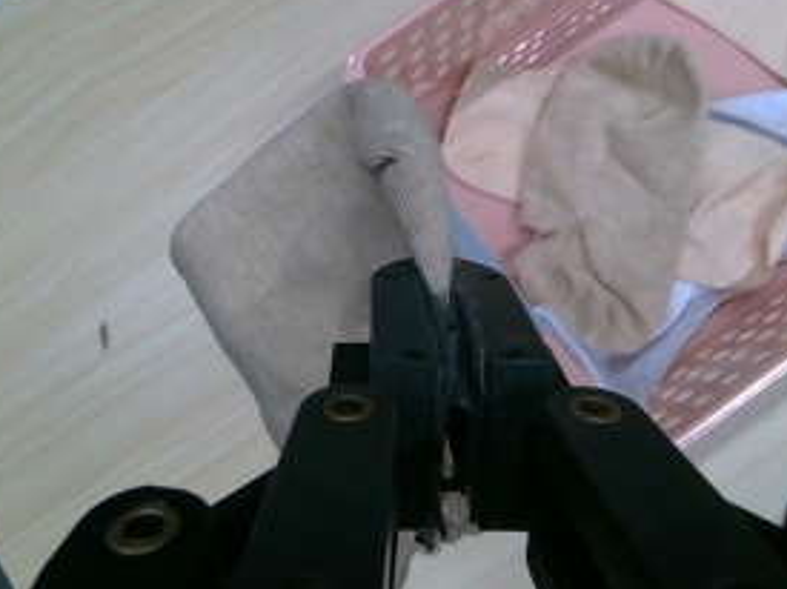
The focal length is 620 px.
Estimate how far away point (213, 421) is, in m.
0.336
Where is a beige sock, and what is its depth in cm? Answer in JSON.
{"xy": [613, 152], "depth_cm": 31.9}
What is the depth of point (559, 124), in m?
0.326
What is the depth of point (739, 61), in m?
0.341
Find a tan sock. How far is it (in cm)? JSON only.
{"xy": [754, 175], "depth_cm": 30.6}
